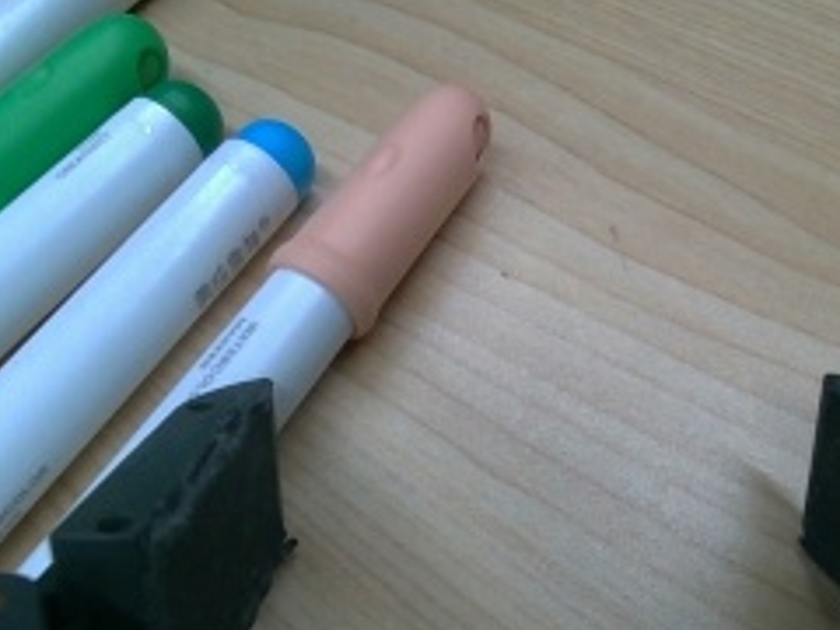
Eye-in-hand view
Q: how wide is the peach cap near <369, 232>, more than 0.03 m? (Y/N)
A: N
